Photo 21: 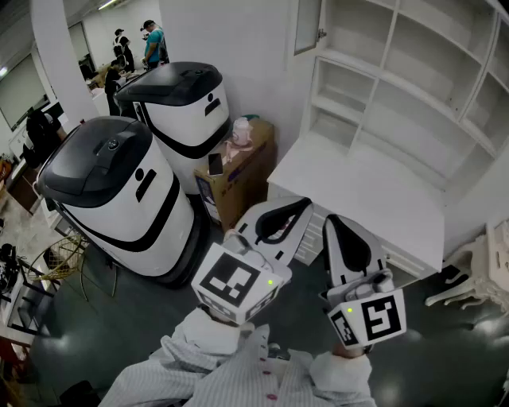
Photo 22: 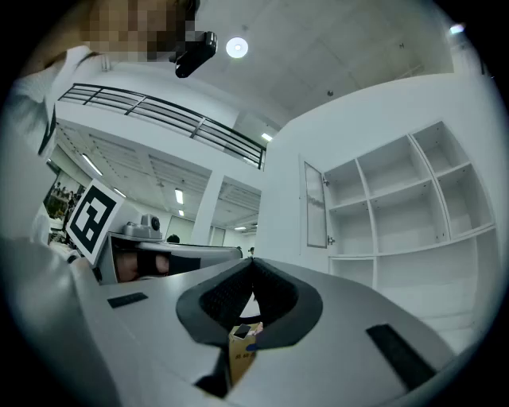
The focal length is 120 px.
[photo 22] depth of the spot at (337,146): 106.9 cm.
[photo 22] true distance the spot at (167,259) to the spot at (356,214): 109.6 cm.
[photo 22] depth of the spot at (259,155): 276.7 cm.
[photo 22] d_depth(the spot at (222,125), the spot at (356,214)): 160.4 cm.
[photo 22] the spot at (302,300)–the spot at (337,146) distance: 148.1 cm.
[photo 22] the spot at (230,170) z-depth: 201.5 cm.
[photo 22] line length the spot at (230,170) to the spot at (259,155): 107.7 cm.
